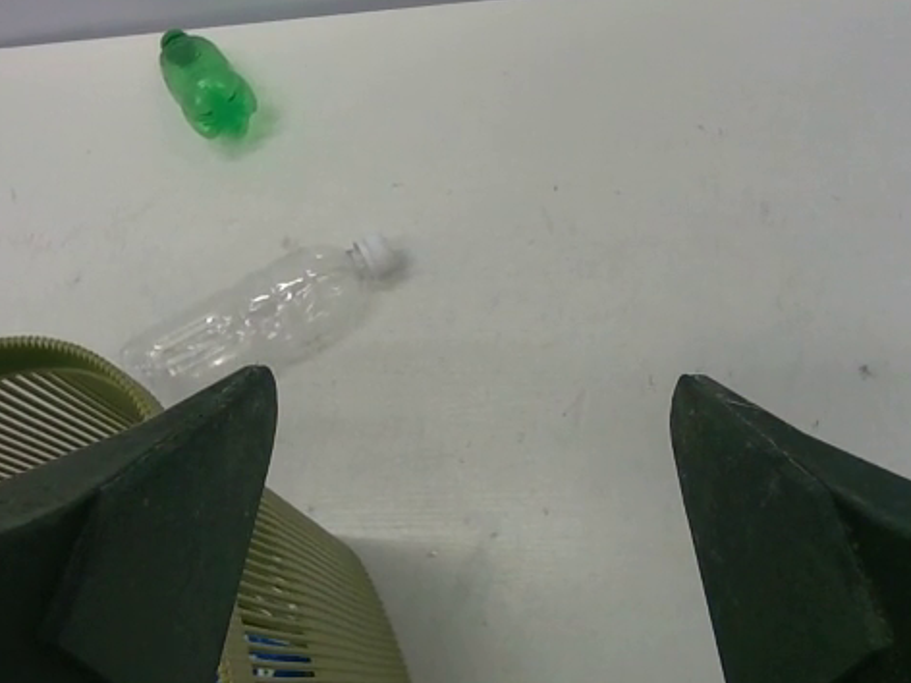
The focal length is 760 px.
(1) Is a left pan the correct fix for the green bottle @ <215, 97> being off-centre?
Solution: yes
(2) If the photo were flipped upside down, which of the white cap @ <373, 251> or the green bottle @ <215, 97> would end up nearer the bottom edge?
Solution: the green bottle
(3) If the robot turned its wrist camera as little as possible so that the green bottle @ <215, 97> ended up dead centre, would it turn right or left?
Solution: left
